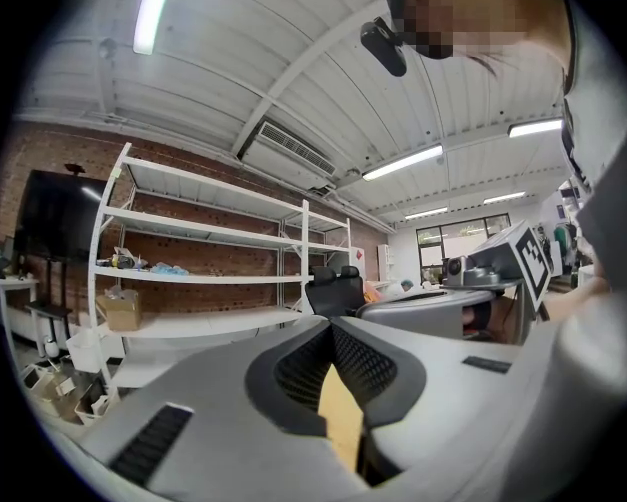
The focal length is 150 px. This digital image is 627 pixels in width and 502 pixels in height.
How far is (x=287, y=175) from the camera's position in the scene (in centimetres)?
202.0

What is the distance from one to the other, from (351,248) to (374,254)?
7.262 feet

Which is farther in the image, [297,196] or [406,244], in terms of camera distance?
[406,244]

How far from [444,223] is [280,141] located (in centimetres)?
488.7

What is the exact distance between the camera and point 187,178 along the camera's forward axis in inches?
35.62

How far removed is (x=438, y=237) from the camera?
12.299ft

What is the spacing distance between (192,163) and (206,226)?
104.7 cm

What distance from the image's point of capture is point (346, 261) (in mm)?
2373

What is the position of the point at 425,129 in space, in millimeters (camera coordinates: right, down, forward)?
(1361, -1504, 1257)

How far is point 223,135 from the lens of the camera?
1.45m

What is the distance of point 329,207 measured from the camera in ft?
10.02

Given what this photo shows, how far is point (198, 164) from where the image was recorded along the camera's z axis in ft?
4.52

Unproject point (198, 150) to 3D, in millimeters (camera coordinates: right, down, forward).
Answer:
(-1320, -1125, 1293)

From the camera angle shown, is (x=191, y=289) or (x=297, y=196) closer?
(x=191, y=289)

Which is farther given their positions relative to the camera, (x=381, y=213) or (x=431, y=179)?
(x=381, y=213)

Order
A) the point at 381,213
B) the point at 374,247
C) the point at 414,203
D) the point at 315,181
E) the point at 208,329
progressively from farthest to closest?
the point at 374,247 > the point at 381,213 > the point at 414,203 > the point at 315,181 > the point at 208,329

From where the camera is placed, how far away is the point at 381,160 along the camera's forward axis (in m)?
1.99

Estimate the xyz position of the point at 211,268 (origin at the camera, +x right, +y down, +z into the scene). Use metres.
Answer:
(-1.100, 0.192, 1.467)

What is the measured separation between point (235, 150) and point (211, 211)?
82.9cm

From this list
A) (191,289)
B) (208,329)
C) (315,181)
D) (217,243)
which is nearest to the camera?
(208,329)

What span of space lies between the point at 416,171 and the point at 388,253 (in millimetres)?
2605

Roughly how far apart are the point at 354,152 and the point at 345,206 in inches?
45.69

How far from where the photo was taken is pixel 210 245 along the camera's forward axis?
1476 mm
